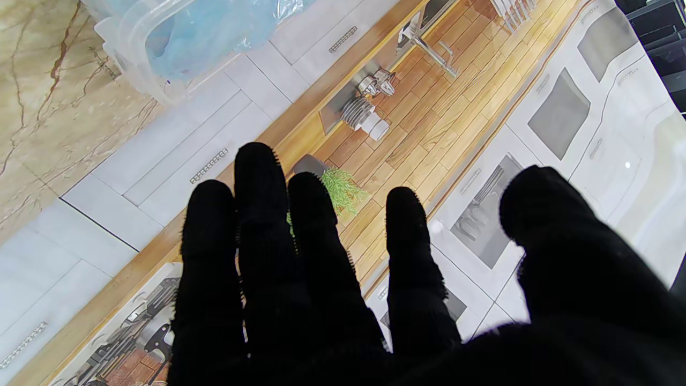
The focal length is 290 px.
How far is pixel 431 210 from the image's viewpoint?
1.894 feet

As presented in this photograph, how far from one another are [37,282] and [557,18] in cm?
117.9

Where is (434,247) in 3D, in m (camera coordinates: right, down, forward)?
(0.179, 0.107, 0.569)

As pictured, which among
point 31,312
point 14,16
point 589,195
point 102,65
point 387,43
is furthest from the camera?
point 589,195

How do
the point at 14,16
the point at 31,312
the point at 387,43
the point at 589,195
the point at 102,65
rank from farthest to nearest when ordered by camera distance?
1. the point at 589,195
2. the point at 387,43
3. the point at 31,312
4. the point at 102,65
5. the point at 14,16

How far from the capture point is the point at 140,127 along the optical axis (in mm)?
421

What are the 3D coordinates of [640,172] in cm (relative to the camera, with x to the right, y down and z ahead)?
(78.8, -5.3, 76.1)

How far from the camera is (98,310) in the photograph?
1.427ft

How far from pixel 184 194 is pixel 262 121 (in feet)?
0.598

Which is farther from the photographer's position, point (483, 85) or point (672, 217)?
point (672, 217)

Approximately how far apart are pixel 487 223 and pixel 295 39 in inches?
20.68

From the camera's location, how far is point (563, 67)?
0.721 meters

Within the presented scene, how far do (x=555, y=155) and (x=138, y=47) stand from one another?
0.791 metres

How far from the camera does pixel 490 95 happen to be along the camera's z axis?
2.098 ft

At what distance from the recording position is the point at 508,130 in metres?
0.641

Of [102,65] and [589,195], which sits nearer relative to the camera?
[102,65]

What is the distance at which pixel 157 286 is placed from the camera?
46.6 cm

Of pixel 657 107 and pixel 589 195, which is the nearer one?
pixel 589 195

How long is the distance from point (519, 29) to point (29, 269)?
1029mm

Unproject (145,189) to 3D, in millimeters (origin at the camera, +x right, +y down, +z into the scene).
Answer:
(-311, -4, 459)

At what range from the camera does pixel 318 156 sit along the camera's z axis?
0.542 metres

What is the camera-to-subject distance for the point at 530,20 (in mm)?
701

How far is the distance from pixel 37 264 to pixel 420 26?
78.4 cm
